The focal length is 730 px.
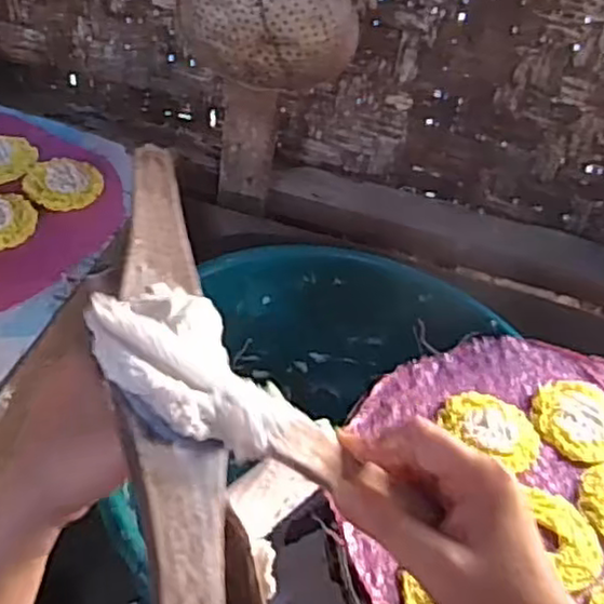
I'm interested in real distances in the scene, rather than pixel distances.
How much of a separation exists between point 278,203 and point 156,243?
0.524 metres

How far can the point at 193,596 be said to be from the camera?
281 mm

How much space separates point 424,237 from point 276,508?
56.5 centimetres

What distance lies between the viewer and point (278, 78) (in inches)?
28.60

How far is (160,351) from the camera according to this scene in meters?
0.320

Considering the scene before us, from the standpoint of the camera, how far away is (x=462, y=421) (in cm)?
67.1

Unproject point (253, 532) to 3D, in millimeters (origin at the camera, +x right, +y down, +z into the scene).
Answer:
(-31, 126, 431)

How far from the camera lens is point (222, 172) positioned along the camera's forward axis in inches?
34.23

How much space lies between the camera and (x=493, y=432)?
66.5cm

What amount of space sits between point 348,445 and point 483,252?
0.667m

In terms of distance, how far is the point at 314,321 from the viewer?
2.837ft

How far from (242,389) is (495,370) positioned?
43.6 centimetres

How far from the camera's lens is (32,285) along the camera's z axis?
62.0 cm

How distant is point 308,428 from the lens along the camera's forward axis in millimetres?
357

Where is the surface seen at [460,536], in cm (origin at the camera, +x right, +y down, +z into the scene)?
(6.6, 9.9, 34.7)

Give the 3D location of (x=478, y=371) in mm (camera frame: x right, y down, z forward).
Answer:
(158, 59, 724)
